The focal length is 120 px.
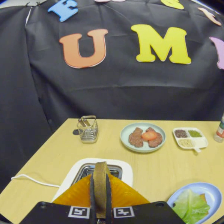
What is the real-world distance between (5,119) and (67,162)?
0.510 meters

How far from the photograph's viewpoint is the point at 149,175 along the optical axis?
0.336 m

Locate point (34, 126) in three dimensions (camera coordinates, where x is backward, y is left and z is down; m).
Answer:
(-0.718, 0.541, 0.110)

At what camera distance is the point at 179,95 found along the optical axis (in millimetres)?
688

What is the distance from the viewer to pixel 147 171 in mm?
356

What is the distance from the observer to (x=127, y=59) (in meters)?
0.659

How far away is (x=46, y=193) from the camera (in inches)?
10.37

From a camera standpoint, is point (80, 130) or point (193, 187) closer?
point (193, 187)

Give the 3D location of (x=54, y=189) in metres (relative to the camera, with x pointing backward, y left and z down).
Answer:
(-0.286, 0.189, 0.294)

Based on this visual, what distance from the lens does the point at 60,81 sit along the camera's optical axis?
0.738m

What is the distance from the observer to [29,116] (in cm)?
68.1

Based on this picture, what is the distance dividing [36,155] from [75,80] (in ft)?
1.836

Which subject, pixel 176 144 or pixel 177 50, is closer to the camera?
pixel 176 144

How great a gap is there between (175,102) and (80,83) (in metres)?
0.630

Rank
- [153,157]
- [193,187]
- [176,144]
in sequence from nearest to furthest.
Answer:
1. [193,187]
2. [153,157]
3. [176,144]

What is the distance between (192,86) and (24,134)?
3.837ft

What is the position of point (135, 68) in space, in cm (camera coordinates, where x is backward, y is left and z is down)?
(-67.4, -14.3, -29.8)

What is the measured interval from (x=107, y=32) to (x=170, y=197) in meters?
0.937

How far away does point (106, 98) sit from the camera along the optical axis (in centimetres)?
76.5

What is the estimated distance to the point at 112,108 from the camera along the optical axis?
31.06 inches

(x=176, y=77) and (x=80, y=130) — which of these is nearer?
(x=80, y=130)

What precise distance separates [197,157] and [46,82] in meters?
0.990

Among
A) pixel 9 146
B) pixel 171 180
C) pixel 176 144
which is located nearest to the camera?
pixel 171 180
